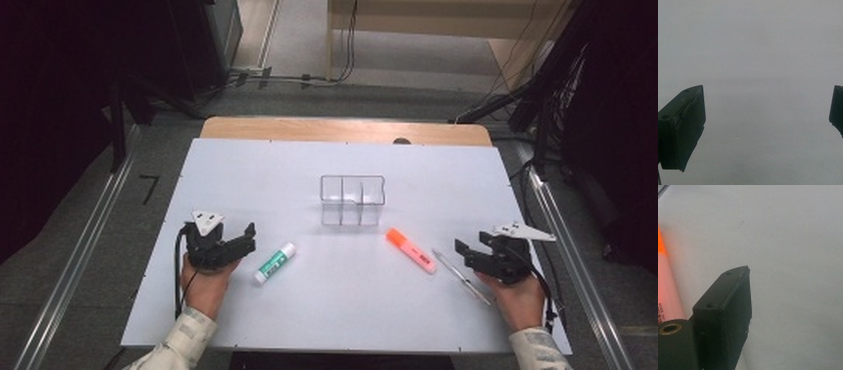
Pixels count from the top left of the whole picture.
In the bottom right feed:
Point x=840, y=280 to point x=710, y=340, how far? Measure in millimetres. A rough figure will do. approximately 103 mm
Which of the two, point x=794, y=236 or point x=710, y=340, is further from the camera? point x=794, y=236
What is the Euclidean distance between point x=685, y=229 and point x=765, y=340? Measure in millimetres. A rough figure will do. approximately 118 mm
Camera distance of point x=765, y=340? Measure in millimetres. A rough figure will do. approximately 139 mm
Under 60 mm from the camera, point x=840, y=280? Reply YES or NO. NO
